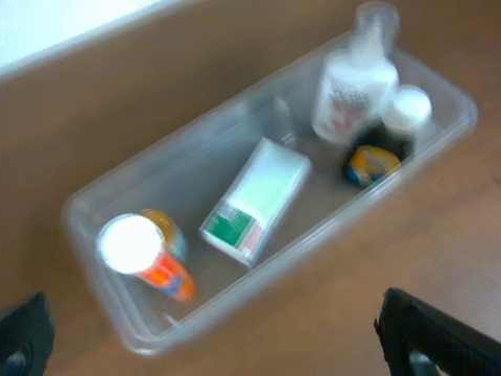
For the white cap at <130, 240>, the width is 0.035 m.
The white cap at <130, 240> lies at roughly 0.201 m from the camera.
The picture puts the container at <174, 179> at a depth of 0.383 m.
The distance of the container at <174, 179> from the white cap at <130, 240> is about 0.187 m.
